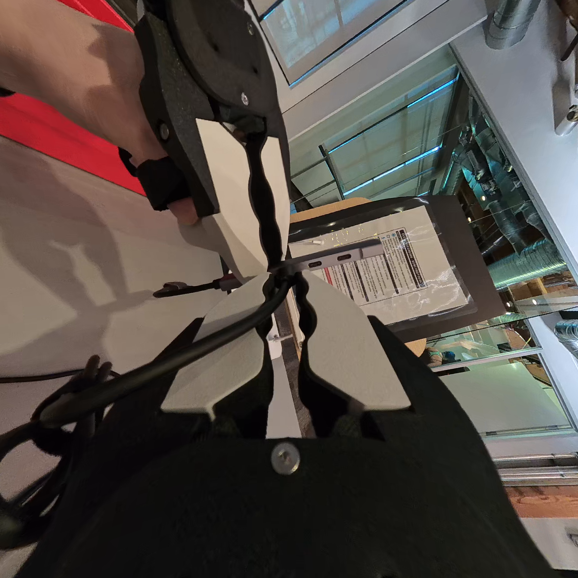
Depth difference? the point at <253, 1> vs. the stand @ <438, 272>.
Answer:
5.5 feet, approximately.
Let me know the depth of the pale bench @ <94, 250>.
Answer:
Roughly 1.0 feet from the viewpoint.
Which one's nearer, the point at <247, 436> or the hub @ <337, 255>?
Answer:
I'd say the hub @ <337, 255>.
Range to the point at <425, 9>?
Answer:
Maybe 8.1 feet.
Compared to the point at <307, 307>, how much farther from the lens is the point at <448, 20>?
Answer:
7.6 feet, approximately.
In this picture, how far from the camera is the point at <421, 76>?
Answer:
About 9.1 feet from the camera.
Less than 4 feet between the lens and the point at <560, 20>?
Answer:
No
